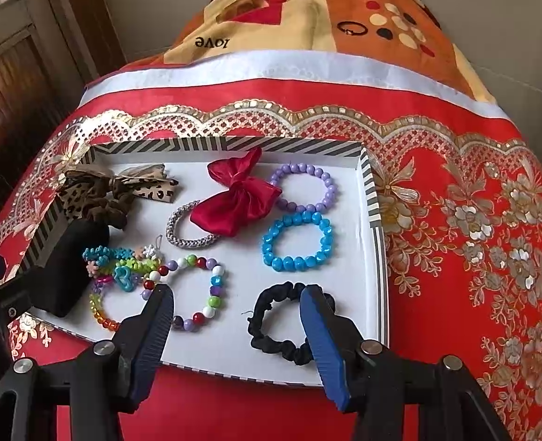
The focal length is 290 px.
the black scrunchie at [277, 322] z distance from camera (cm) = 21.0
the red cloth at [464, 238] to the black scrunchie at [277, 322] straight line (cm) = 20.6
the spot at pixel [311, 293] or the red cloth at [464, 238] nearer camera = spot at pixel [311, 293]
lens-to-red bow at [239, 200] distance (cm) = 25.5
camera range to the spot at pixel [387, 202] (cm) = 27.8
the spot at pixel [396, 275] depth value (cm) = 23.2
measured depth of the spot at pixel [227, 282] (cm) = 23.2
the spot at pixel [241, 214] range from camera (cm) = 24.7
